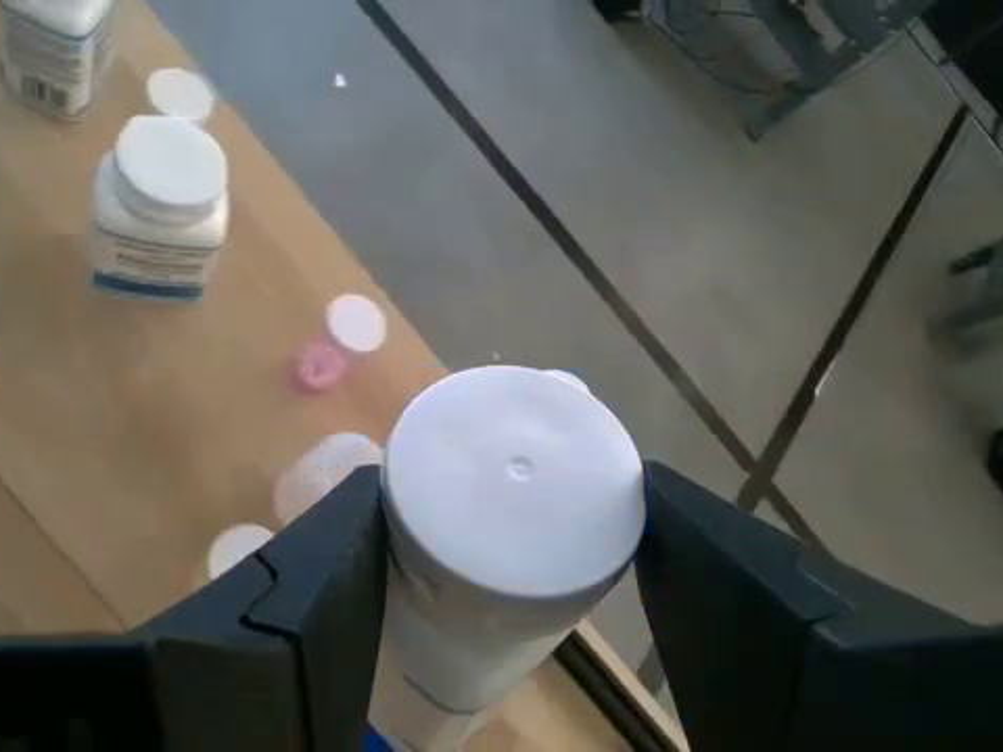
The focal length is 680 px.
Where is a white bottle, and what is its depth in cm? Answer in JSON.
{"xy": [159, 184], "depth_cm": 23.9}
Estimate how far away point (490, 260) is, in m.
1.786
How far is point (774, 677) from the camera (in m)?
0.065
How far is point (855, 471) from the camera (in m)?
2.199
